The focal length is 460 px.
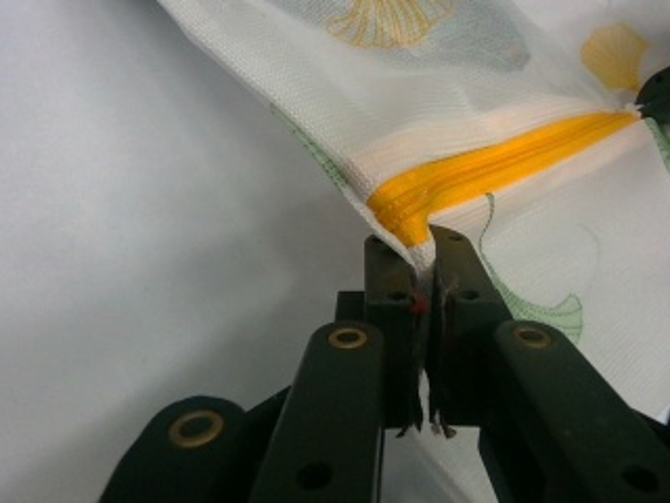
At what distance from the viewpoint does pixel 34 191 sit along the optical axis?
12.2 cm

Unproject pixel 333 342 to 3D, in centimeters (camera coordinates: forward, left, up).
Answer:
(7.1, 0.0, -1.4)

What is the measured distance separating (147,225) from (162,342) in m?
0.03

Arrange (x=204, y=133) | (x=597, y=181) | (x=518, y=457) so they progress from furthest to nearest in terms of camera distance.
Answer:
(x=597, y=181), (x=204, y=133), (x=518, y=457)

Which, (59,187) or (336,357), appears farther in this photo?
(59,187)

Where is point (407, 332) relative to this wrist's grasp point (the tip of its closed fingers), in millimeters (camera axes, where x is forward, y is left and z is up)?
(-34, 6, -6)

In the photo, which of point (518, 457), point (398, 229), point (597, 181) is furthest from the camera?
point (597, 181)

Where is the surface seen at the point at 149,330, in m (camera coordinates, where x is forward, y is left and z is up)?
(0.115, 0.045, -0.019)

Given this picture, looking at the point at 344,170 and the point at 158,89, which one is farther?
the point at 158,89

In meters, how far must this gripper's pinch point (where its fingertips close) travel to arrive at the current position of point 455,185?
0.04

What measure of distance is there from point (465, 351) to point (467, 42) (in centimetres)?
14.5

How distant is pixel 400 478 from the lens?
0.10 metres

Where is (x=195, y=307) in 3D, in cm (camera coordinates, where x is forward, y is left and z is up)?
(11.9, 3.5, -1.4)

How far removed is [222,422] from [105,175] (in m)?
0.09

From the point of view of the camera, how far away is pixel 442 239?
101 millimetres

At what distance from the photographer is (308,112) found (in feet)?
0.36

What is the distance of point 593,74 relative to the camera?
7.56 inches

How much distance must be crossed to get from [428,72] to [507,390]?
0.13 meters

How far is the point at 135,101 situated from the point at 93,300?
6.0 centimetres

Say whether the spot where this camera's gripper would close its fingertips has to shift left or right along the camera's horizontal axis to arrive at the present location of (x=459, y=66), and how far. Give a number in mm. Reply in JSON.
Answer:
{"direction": "right", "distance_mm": 29}

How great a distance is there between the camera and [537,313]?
0.14m

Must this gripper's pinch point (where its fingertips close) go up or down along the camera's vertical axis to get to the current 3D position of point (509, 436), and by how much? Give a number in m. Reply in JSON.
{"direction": "down", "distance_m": 0.020}

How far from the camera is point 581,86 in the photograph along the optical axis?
185 millimetres

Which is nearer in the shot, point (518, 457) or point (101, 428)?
point (518, 457)

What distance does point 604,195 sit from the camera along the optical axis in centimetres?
16.9

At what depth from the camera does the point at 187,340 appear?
11.5 centimetres

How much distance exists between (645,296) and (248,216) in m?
0.14
